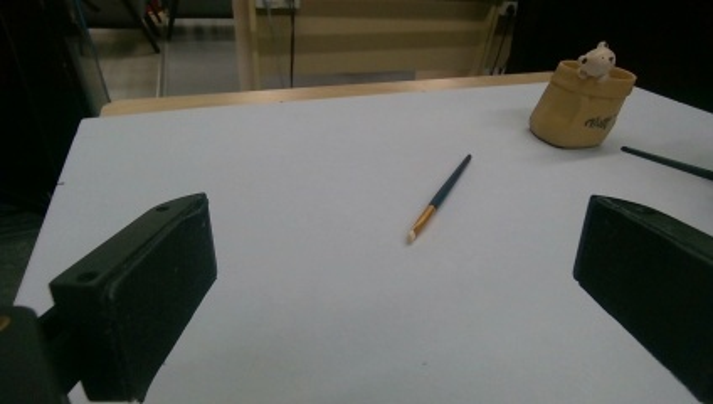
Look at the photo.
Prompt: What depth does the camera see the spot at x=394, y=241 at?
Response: Its depth is about 25.3 cm.

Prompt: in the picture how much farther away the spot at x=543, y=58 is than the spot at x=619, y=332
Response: Approximately 117.7 cm.

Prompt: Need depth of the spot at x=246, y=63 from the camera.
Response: 174.2 cm, roughly.

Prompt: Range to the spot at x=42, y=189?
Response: Roughly 118.3 cm.

